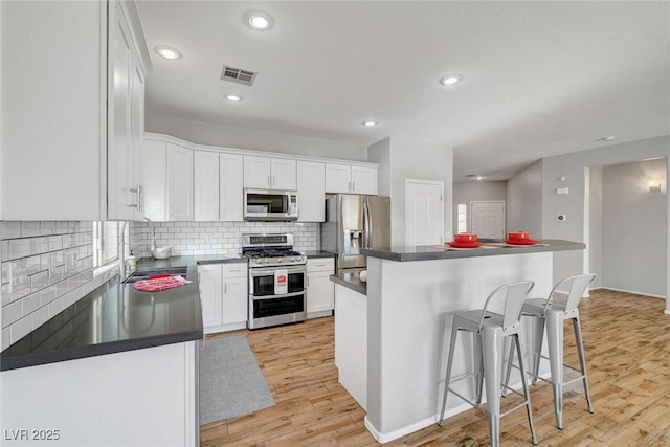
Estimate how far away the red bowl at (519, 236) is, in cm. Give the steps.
Opposite edges: (507, 235), (530, 235)
Physical size ≈ 18.5 cm
Size in the image = 530 − 507 = 23 px
Focal length ≈ 300 px
Depth = focal length × physical size / size in the image = 300 × 18.5 / 23 = 241.3 cm
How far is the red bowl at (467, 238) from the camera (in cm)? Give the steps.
Opposite edges: (453, 238), (477, 238)
Physical size ≈ 17.7 cm
Size in the image = 477 − 453 = 24 px
Depth = focal length × physical size / size in the image = 300 × 17.7 / 24 = 221.2 cm
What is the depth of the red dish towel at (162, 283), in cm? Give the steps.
Opposite edges: (134, 287), (190, 281)
Physical size ≈ 38.3 cm
Size in the image = √((190 − 134)² + (287 − 281)²) = 56 px
Depth = focal length × physical size / size in the image = 300 × 38.3 / 56 = 205.2 cm
